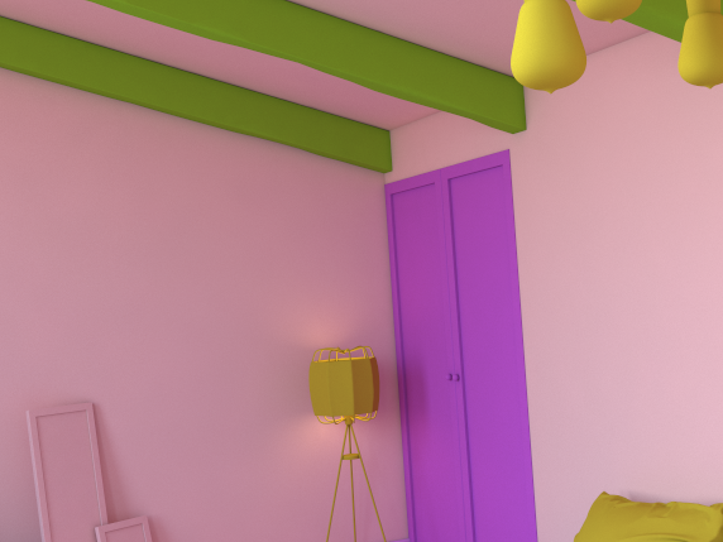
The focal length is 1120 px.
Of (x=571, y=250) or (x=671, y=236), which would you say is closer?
(x=671, y=236)

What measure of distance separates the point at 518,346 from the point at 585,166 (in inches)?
47.5

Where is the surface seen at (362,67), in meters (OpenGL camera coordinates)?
(0.01, 1.04, -5.76)

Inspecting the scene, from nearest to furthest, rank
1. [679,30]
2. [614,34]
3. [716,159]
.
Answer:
[679,30] → [716,159] → [614,34]

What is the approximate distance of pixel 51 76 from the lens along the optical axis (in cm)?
686

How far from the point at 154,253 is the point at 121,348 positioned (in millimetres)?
624

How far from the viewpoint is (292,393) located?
24.6 ft

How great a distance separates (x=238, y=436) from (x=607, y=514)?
300 cm

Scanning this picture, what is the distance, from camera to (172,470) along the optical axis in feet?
23.5

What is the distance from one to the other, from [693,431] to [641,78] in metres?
1.66

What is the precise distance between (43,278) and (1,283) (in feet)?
0.77

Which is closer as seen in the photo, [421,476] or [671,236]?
[671,236]

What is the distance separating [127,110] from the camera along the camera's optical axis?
716cm

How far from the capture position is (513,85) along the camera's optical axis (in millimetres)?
6124

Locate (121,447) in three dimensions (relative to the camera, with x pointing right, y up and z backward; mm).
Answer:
(-1464, -1087, -7038)

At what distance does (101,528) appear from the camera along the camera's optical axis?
679 cm

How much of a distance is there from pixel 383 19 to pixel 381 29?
0.15 meters

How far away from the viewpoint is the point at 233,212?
7401mm

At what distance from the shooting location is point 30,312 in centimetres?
687

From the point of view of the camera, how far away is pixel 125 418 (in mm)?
7058

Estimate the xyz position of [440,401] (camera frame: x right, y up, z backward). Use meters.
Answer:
(0.52, -0.85, -7.29)

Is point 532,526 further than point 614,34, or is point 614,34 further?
point 532,526

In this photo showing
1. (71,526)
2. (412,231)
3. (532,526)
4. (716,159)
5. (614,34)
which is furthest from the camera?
(412,231)
